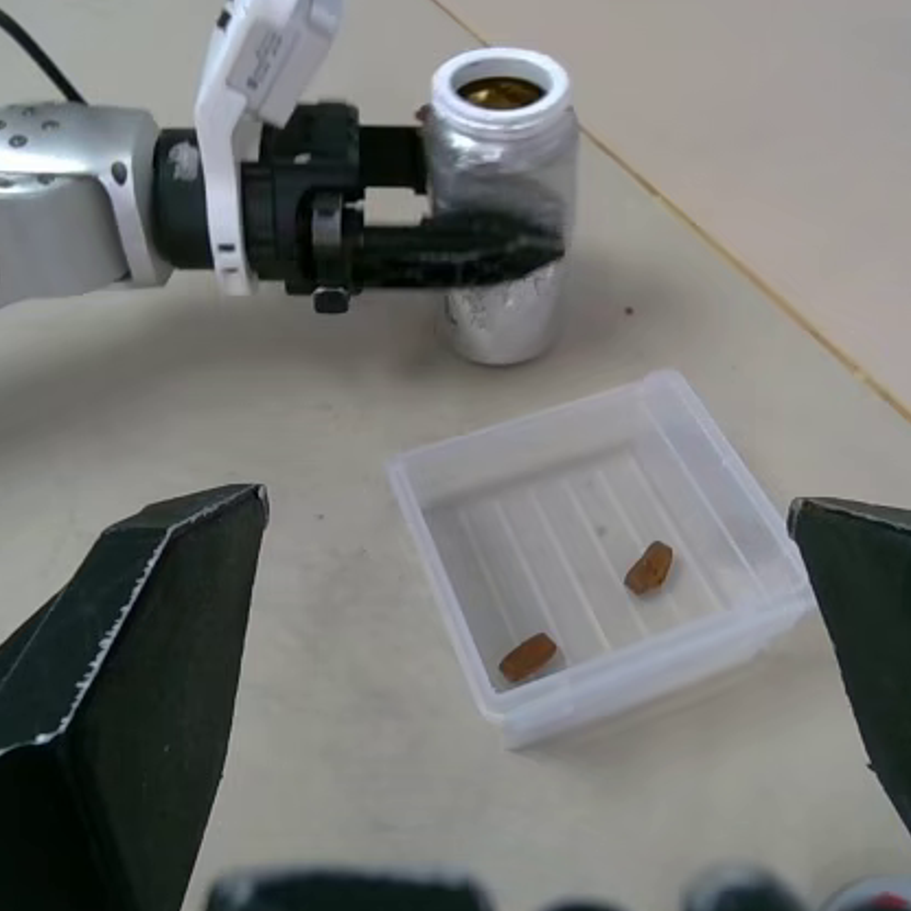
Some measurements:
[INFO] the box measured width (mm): 111
